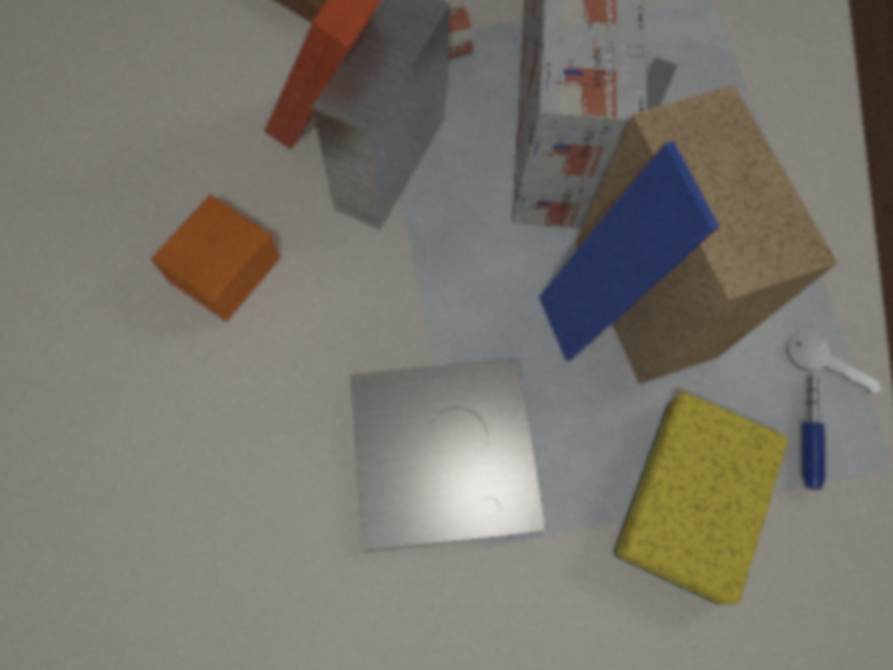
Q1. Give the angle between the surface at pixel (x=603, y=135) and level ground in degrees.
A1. 90

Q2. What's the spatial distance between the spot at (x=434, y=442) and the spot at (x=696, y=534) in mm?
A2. 151

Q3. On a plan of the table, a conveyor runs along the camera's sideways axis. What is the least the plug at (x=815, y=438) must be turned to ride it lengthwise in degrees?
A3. 81

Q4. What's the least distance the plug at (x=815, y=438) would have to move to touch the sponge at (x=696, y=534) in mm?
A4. 16

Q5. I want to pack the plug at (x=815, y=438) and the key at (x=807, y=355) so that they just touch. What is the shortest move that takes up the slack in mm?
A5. 5

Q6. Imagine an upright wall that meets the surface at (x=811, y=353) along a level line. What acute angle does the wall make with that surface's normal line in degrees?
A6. 1

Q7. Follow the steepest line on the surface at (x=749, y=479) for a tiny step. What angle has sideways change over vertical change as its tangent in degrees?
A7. 90

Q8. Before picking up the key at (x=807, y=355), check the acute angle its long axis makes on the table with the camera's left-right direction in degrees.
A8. 24

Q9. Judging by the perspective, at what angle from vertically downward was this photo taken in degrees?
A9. 20

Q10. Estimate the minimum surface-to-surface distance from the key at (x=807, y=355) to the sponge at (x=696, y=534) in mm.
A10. 54

